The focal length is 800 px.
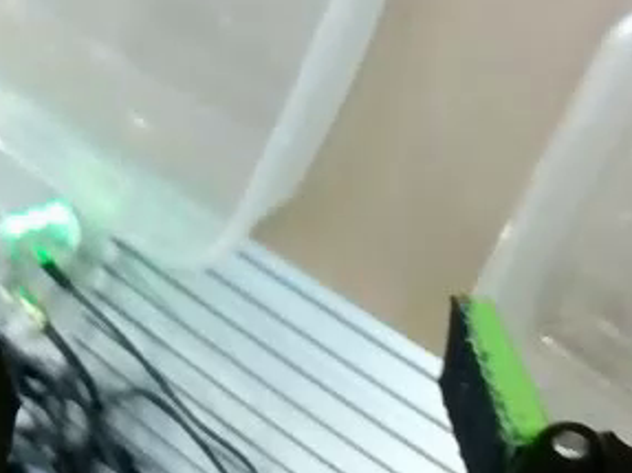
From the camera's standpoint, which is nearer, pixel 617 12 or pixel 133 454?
pixel 617 12

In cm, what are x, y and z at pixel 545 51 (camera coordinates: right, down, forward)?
(9.6, -7.3, 31.5)

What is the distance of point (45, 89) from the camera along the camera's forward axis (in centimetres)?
41.3

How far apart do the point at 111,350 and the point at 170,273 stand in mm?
97

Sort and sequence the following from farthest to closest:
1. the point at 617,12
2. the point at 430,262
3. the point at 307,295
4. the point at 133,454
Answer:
the point at 133,454
the point at 307,295
the point at 430,262
the point at 617,12

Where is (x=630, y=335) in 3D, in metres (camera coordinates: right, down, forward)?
(0.144, 0.047, 0.345)

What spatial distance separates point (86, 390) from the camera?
65.3 centimetres

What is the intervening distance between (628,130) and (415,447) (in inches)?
13.38

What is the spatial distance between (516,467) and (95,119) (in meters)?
0.348

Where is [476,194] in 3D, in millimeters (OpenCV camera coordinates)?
(71, -17, 348)

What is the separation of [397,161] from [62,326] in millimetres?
403

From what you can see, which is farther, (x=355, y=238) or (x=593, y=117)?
(x=355, y=238)

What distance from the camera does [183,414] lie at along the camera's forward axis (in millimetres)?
646

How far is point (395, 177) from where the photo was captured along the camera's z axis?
1.177 ft

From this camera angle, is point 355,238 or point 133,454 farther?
point 133,454

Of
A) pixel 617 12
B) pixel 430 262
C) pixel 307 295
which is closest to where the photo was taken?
pixel 617 12

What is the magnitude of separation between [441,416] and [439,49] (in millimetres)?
317

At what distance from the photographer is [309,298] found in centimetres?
57.1

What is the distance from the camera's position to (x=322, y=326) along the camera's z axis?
1.884ft

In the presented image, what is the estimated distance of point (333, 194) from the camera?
0.373 m

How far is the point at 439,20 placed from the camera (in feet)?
1.072

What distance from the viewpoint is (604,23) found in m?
0.302

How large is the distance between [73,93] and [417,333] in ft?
0.710
